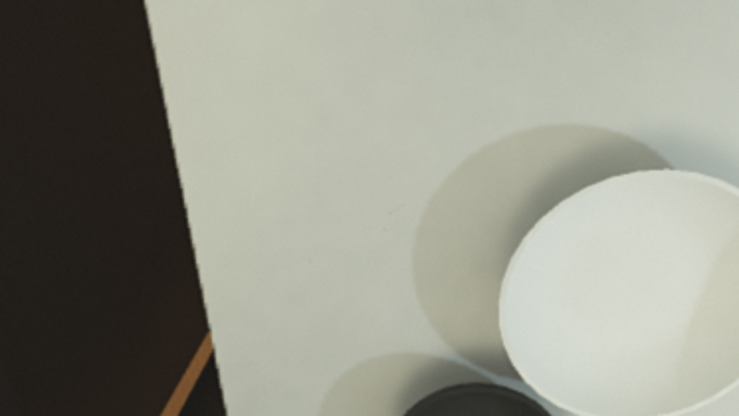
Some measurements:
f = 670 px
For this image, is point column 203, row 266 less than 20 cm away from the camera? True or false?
False
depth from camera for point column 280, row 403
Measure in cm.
41.4 cm
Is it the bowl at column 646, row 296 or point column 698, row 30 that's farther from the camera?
The bowl at column 646, row 296
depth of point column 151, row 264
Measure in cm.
95.0 cm
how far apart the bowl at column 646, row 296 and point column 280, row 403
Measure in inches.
9.0 in
